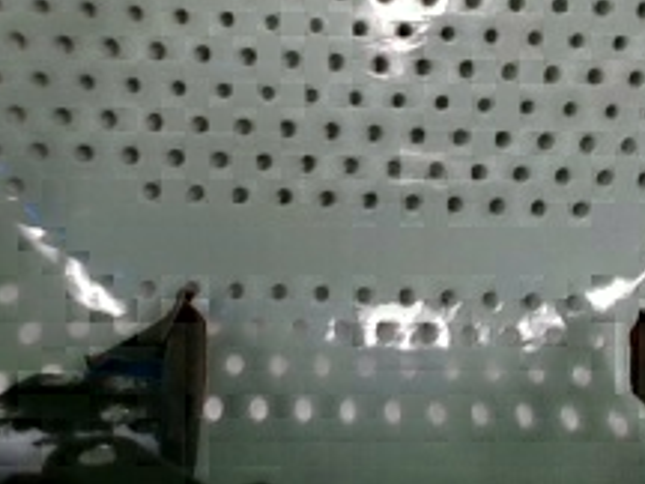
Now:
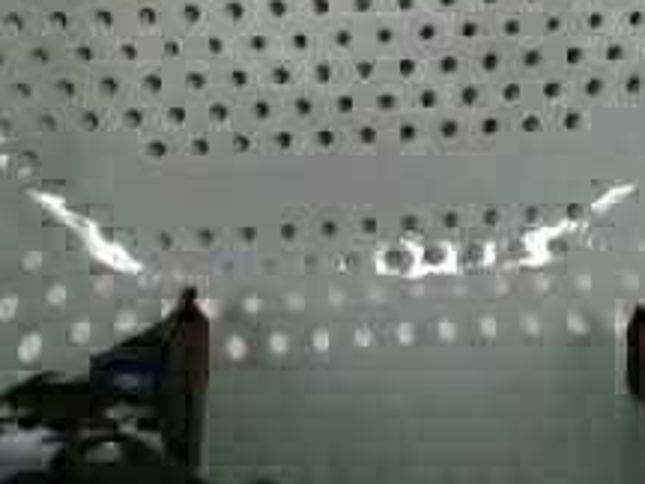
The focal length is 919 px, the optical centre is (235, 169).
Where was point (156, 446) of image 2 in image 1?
on the gripper
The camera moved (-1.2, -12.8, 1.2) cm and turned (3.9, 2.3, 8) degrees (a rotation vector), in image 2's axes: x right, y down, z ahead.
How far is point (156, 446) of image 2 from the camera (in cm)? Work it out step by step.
In image 1: it moves with the camera, so can't triangulate
Estimated depth ≈ 10.6 cm
